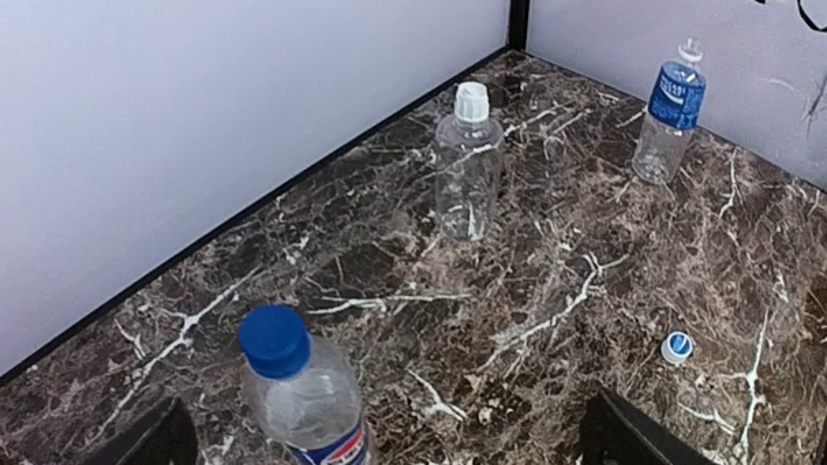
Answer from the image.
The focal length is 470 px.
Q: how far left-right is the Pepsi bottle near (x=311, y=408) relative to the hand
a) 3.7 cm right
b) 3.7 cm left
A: b
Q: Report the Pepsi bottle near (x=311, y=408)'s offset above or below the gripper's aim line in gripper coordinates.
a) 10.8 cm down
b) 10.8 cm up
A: a
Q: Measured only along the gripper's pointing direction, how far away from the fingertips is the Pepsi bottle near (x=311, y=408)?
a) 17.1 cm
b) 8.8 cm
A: b
